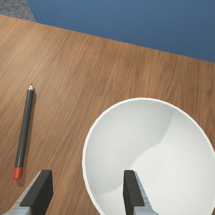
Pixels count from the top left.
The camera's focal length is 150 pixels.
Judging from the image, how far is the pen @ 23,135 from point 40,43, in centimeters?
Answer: 18.2 centimeters.
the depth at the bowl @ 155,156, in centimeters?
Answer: 19.8 centimeters.
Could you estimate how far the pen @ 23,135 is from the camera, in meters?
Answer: 0.200 meters.
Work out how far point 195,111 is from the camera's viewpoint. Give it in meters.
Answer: 0.232 meters.
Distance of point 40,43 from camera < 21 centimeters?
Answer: No.
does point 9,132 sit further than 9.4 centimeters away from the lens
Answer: Yes.
